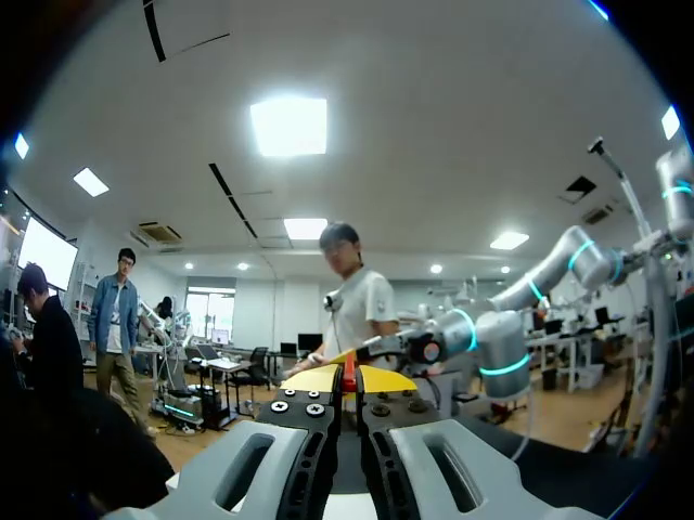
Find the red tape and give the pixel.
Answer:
(349,377)

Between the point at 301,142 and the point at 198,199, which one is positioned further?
the point at 198,199

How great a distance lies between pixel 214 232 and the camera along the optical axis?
307.9 centimetres

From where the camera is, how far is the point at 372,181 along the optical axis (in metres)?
2.30

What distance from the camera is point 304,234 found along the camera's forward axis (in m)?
3.35

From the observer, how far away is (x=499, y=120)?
137.7 cm

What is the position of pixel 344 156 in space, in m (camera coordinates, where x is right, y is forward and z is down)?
(-0.072, 1.947, -1.027)

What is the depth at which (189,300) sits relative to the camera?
435.0 cm

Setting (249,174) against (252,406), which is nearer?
(249,174)

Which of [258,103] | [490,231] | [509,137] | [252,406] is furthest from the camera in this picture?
[490,231]

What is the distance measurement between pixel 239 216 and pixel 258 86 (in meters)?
1.91

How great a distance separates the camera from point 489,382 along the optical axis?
0.33 meters

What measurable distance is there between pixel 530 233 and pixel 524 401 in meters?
2.95

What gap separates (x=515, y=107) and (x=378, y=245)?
296.0 centimetres

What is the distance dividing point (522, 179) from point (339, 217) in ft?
7.88

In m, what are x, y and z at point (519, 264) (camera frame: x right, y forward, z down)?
(4.129, 4.567, -0.068)

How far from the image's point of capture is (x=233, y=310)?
439.5 cm

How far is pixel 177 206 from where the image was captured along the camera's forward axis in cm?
229.2
